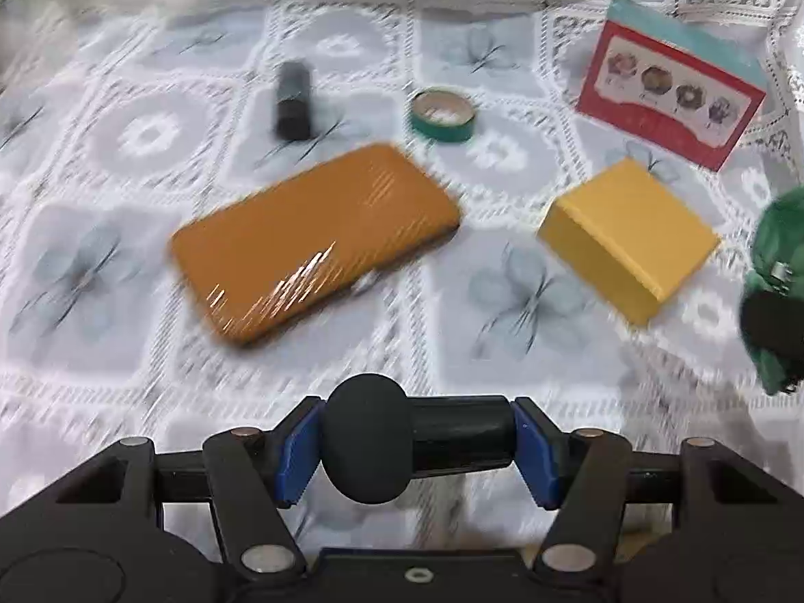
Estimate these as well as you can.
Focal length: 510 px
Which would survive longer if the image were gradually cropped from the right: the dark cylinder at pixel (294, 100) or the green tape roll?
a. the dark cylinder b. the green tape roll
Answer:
a.
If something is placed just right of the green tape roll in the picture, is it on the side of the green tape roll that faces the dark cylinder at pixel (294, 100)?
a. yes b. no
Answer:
b.
